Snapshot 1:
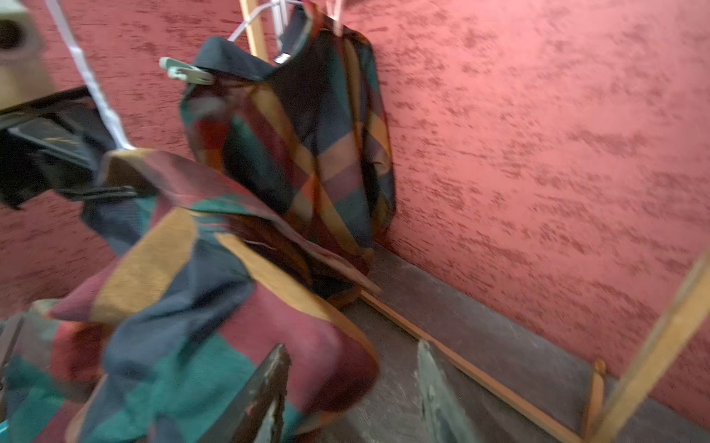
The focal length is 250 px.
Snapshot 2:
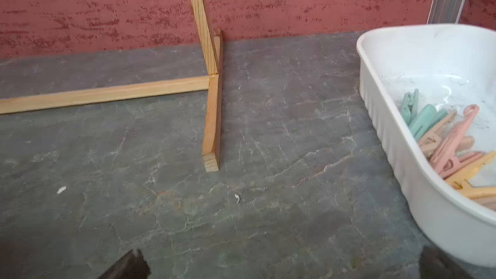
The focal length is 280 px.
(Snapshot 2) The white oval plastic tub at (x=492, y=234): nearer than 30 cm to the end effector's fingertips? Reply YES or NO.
YES

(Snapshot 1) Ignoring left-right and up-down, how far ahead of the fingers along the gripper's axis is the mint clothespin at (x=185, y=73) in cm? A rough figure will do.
26

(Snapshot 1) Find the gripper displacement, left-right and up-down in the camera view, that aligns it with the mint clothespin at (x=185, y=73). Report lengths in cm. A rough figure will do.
left by 19, then up by 10

